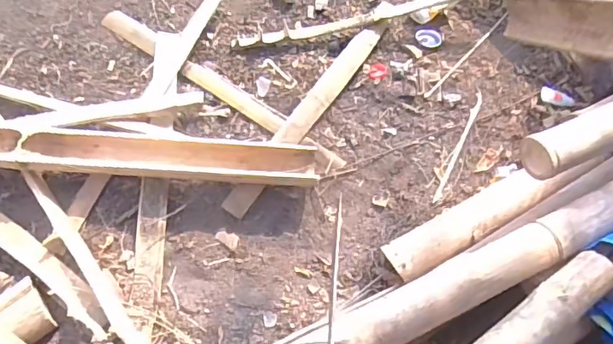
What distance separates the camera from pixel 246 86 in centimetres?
89.9

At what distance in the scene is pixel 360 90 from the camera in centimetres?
92.0

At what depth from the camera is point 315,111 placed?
86.6 cm

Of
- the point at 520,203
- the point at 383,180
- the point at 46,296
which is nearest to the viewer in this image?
the point at 46,296

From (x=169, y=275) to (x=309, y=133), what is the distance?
318 millimetres

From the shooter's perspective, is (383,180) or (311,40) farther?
(311,40)

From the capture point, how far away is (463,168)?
872mm

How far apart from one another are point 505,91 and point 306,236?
18.81 inches

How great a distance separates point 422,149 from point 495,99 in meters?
0.187

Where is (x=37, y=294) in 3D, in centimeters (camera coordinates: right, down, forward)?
(-35.8, 16.3, 67.9)

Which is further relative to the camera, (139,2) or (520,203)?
(139,2)

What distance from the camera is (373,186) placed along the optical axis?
0.844 meters

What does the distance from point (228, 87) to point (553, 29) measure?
59.5 cm

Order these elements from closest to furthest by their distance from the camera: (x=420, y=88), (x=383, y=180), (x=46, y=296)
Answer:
1. (x=46, y=296)
2. (x=383, y=180)
3. (x=420, y=88)

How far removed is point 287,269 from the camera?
0.767 m

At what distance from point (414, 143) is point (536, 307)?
358mm

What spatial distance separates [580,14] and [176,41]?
689mm

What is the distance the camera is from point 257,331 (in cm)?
71.9

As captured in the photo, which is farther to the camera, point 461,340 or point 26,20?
point 26,20

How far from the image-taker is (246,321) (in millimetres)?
728

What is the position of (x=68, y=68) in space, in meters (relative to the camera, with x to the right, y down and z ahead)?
(-0.403, -0.176, 0.863)

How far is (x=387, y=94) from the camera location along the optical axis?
0.923 metres

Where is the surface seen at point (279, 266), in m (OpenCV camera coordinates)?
(-0.041, 0.142, 0.767)
